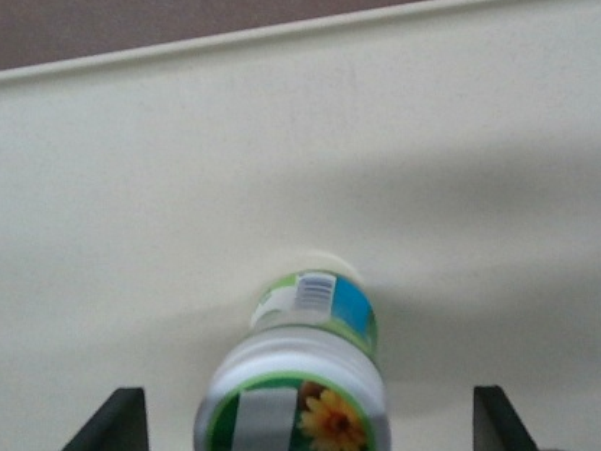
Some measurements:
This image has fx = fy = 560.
Input: how far sideways is the tray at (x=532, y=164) from the tool tip
Use centimetres. Roughly is fine.
Output: Something like 8 cm to the right.
Input: How far above or below the gripper's pointing line does the tray sit in the in-hand camera? Use centimetres. Roughly is fine.
Output: Jog 6 cm up.
Input: What is the distance between the camera and the tray? Use centimetres. Roughly is fine.
Output: About 22 cm.
